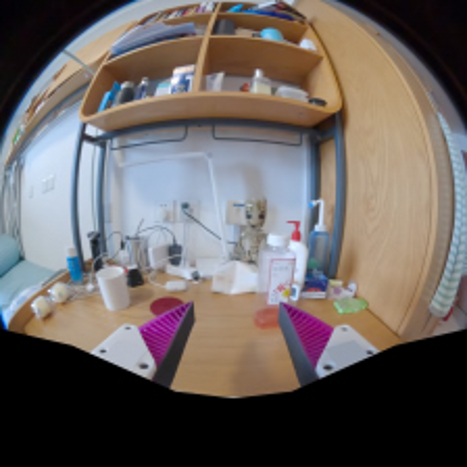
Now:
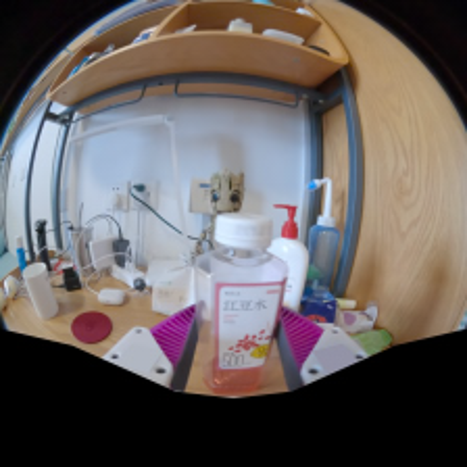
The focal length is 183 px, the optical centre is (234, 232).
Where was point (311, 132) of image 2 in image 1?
[311, 160]
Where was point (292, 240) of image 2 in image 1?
[298, 242]
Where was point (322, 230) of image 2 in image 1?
[318, 234]
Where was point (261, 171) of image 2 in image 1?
[275, 192]
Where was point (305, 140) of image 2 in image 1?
[306, 166]
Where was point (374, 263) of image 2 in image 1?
[352, 255]
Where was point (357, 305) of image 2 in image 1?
[343, 283]
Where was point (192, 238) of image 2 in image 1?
[230, 242]
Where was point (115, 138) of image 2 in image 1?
[158, 164]
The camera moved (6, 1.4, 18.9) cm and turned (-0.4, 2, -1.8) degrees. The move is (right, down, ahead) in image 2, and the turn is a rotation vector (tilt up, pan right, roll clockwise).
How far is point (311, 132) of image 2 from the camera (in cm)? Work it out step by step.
Match in image 1: (311, 160)
Lens distortion: too large to triangulate
Estimated depth ≈ 42.3 cm
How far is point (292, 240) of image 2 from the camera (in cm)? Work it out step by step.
Match in image 1: (298, 242)
Lens distortion: small
Corrected for the turn = (298, 242) rotated by (0.4, -2, 1.8) degrees = (291, 242)
Parallax in y = 242 - 240 = 2 px, too small to triangulate
Estimated depth ≈ 26.5 cm
